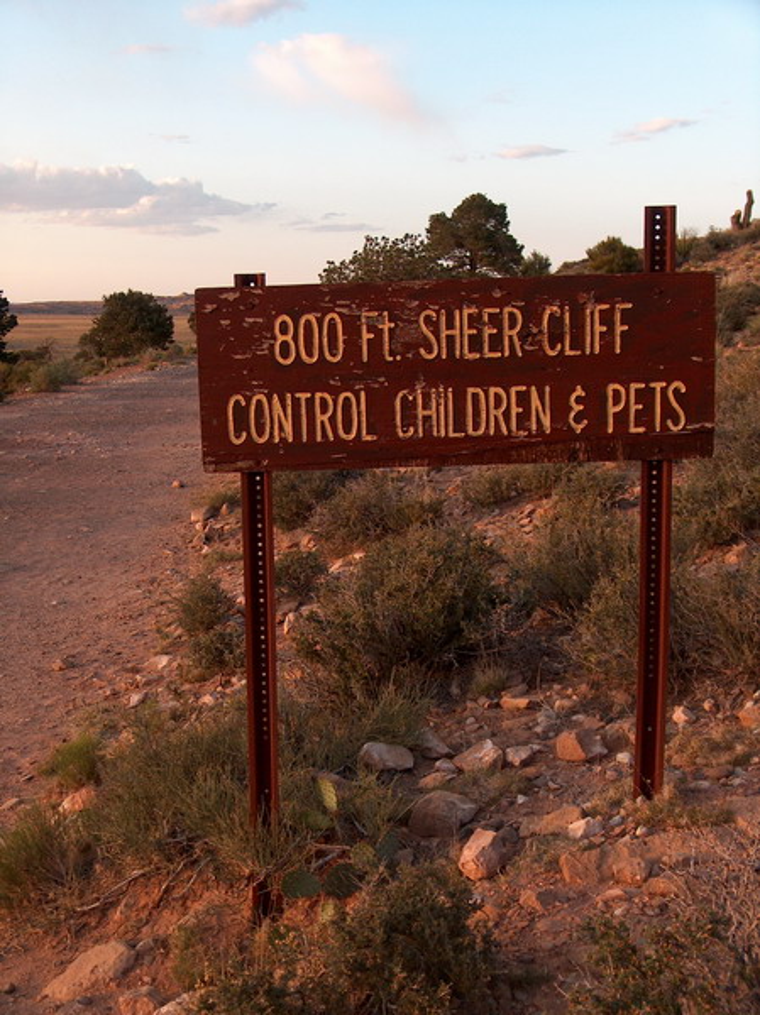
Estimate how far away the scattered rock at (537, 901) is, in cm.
373.5
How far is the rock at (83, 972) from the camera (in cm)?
390.1
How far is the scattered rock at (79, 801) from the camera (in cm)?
493.0
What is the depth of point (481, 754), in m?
4.777
